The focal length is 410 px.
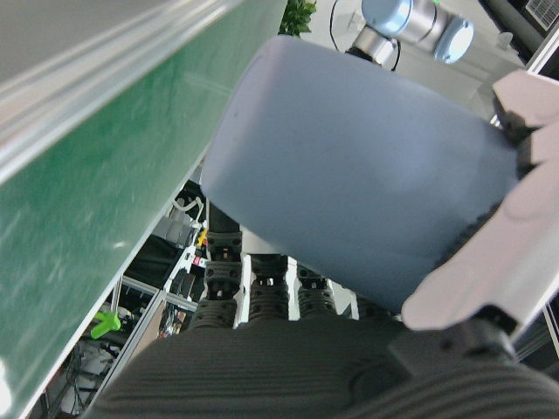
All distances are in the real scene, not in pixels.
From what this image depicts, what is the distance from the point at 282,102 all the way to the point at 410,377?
7.8cm

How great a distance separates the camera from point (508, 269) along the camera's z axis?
0.08 meters

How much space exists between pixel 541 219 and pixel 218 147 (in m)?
0.09

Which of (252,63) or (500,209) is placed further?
(252,63)

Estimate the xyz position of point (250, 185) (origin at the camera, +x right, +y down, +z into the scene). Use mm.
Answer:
(-9, -8, 123)

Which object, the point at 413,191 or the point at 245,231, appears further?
the point at 245,231

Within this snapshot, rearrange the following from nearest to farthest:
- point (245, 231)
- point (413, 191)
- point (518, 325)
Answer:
point (518, 325) < point (413, 191) < point (245, 231)

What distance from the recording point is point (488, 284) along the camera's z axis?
0.265 ft

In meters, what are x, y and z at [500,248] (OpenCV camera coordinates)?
(0.045, 0.007, 0.084)

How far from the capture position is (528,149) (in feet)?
0.32

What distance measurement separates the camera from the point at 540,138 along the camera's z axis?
0.09 meters

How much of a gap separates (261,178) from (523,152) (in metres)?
0.07

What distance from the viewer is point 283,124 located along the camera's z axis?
116mm

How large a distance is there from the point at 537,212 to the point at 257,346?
0.07 metres

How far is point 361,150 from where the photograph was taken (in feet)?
0.37

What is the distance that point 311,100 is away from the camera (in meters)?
0.12

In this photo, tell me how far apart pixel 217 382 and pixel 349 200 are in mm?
60

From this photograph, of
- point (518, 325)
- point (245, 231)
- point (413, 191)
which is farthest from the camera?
point (245, 231)

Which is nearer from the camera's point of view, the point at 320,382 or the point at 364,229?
the point at 320,382

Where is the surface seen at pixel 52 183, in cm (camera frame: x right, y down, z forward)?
(-16.5, -2.1, 29.3)

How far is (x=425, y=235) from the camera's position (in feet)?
0.39

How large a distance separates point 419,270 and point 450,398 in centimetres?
5.7

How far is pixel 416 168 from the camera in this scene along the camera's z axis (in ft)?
0.37
